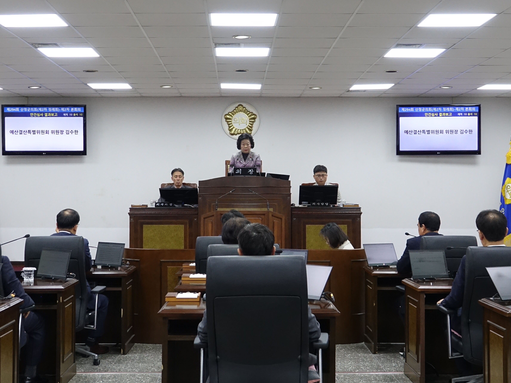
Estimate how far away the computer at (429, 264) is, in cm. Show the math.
Edge pixels: (410, 264), (446, 264)
Real span: about 28.8 cm
Span in pixels = 446 - 410 = 36 px
Focal length: about 880 px
Depth = focal length * real span / span in pixels = 880 * 28.8 / 36 = 704.0 cm
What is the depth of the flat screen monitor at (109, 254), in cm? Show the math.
Edge pixels: (96, 254), (123, 254)
Real span: about 26.0 cm
Span in pixels = 123 - 96 = 27 px
Depth = focal length * real span / span in pixels = 880 * 26.0 / 27 = 847.4 cm
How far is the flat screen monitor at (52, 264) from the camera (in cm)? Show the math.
Edge pixels: (39, 264), (68, 264)
Real span: about 24.5 cm
Span in pixels = 68 - 39 = 29 px
Depth = focal length * real span / span in pixels = 880 * 24.5 / 29 = 743.4 cm
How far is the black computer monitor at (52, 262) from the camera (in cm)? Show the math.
Edge pixels: (39, 264), (68, 264)
Real span: about 24.3 cm
Span in pixels = 68 - 39 = 29 px
Depth = focal length * real span / span in pixels = 880 * 24.3 / 29 = 737.4 cm
